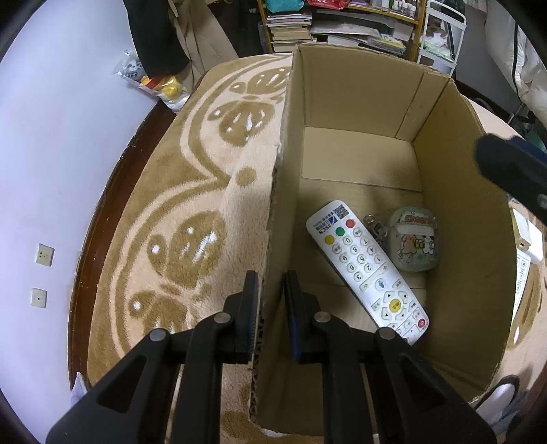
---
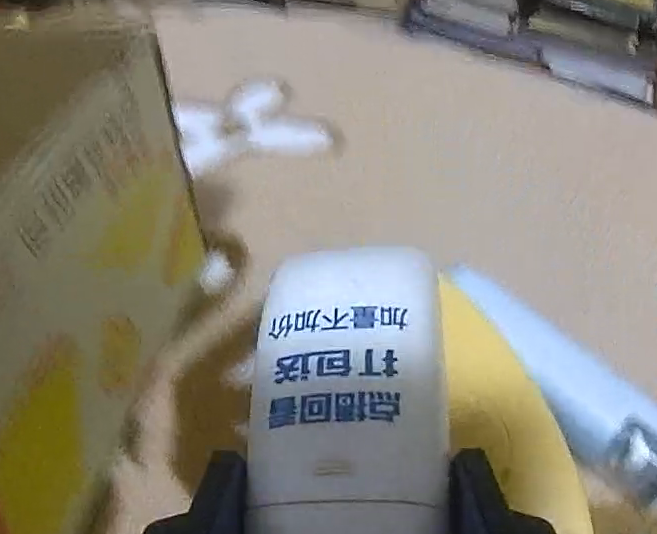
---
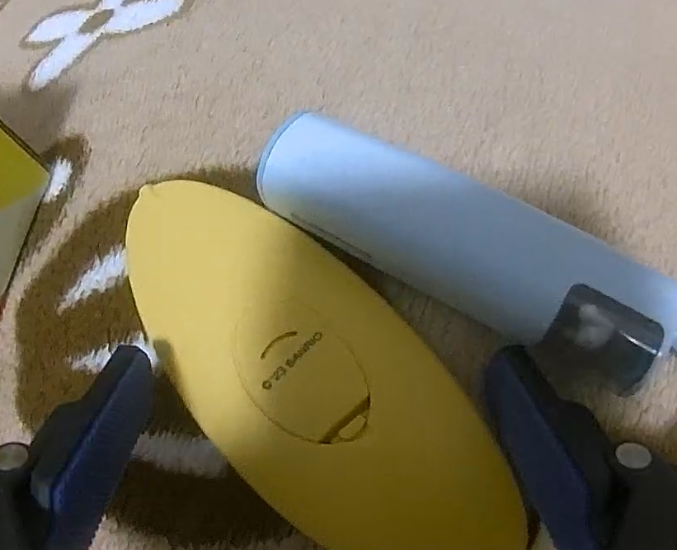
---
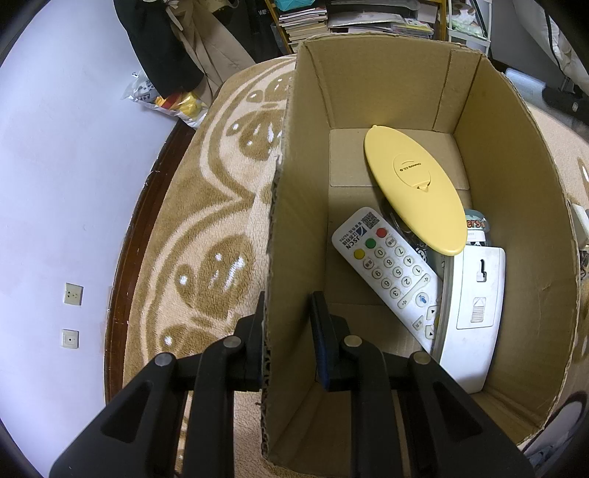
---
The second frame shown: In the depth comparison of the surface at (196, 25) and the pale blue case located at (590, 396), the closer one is the pale blue case located at (590, 396).
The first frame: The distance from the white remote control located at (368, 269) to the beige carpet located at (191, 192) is 8.3 inches.
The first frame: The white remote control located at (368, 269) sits 6.0 inches from the camera.
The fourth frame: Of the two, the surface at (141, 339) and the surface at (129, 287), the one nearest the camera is the surface at (141, 339).
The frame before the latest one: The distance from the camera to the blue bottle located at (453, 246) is 4.3 inches.
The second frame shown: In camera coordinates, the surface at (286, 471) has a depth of 4.2 inches.
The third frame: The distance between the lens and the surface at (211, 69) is 6.8 inches.
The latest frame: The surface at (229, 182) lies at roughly 10.2 inches from the camera.
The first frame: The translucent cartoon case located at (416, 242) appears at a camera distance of 5.7 inches.
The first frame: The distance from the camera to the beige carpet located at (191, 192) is 9.6 inches.
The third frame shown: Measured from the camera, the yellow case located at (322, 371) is 4.6 inches away.
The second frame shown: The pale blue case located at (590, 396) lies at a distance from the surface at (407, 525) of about 4.4 inches.
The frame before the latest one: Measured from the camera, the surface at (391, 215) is 4.5 inches away.
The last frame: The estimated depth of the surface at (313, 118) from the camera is 5.5 inches.
